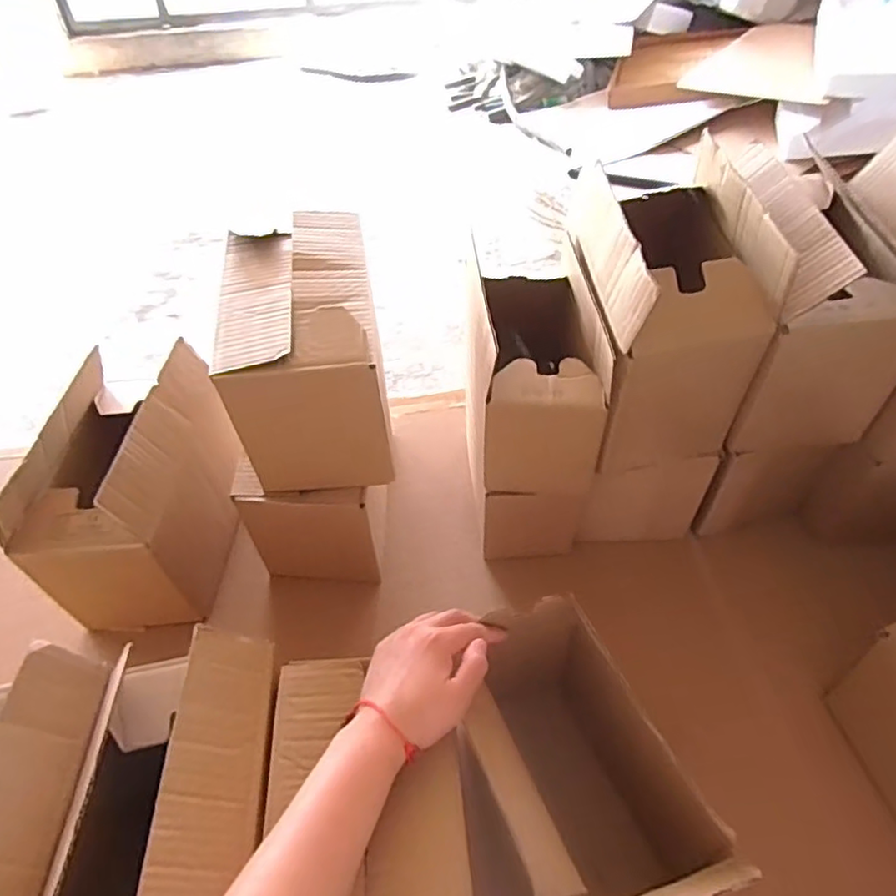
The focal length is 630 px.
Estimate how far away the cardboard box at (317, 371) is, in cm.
61.0
